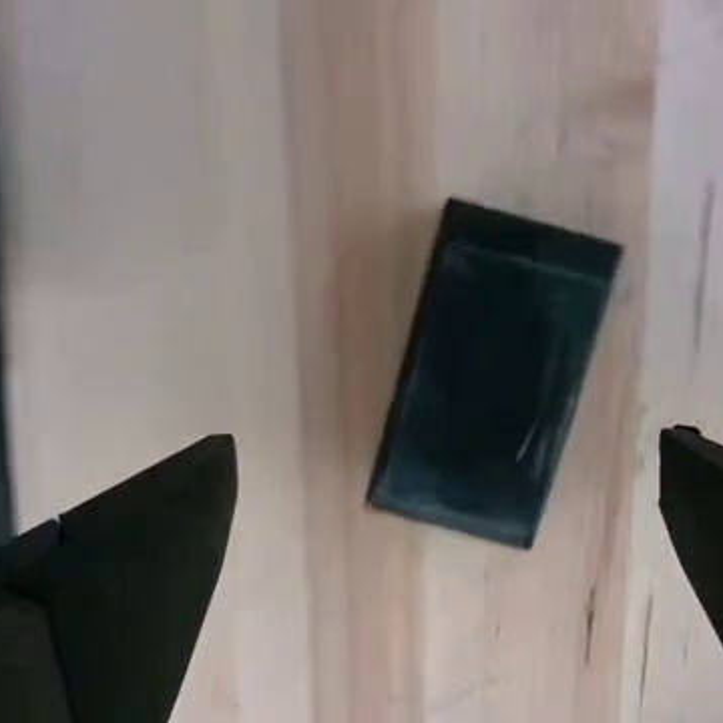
Can you tell whether the glossy black block is broader than 8 cm? Yes or no? no
Camera-to-glossy black block range, in centimetres? 12.2 cm
What's the span of the glossy black block along its longest direction, in centimetres? 6.0 cm
